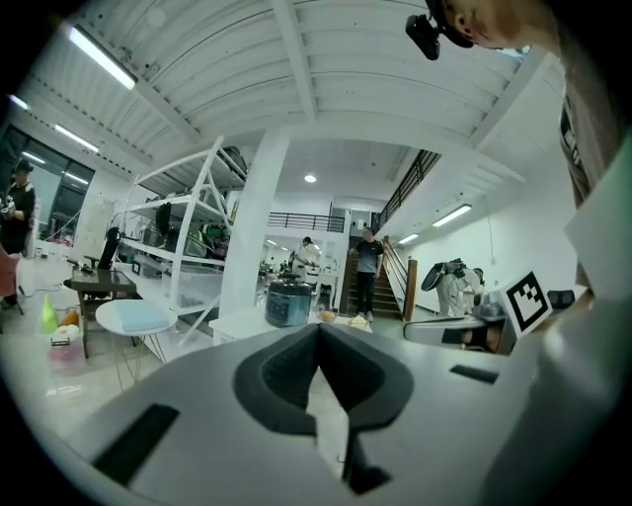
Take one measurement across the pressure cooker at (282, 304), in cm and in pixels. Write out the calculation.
True size ≈ 23.5 cm
Edge pixels: (266, 304), (310, 304)
Apparent size = 310 - 266 = 44 px
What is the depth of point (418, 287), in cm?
429.6
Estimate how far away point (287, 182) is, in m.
7.374
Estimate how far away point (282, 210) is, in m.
7.722
